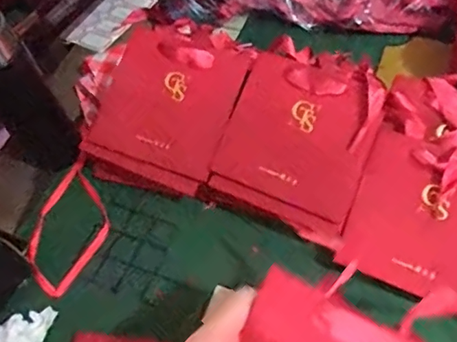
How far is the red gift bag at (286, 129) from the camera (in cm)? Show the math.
Opposite edges: (337, 54), (279, 220)
True span ≈ 18.3 cm
Apparent span = √((337 − 279)² + (220 − 54)²) = 176 px
Focal length ≈ 510 px
Depth = focal length × true span / apparent span = 510 × 18.3 / 176 = 53.0 cm
